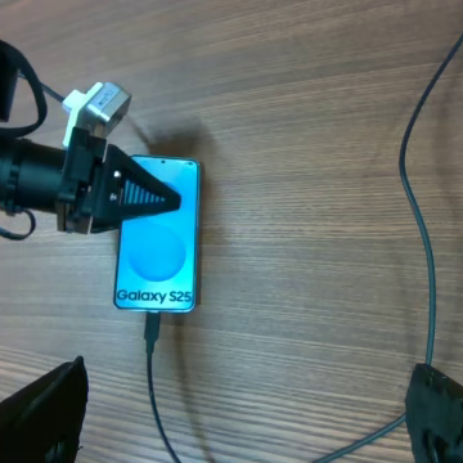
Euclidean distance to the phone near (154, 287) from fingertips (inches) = 11.0
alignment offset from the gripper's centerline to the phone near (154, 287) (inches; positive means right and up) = [-3.2, -4.9]
